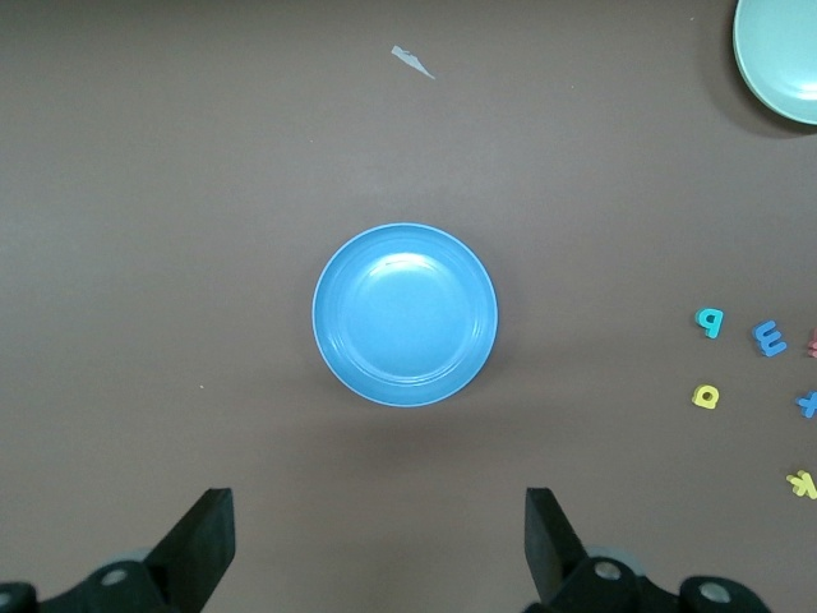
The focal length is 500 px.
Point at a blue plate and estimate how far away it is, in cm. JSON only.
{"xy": [404, 305], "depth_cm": 54.9}
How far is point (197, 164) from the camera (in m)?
0.55
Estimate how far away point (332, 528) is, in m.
0.58
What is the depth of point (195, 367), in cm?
56.9
